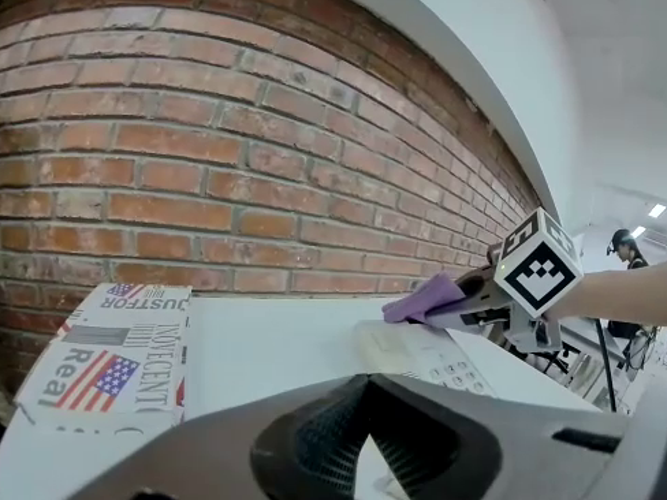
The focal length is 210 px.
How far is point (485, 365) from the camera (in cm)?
35.4
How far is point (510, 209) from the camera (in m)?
0.950
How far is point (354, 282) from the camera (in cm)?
53.8
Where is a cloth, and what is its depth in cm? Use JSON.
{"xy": [439, 291], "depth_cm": 26.3}
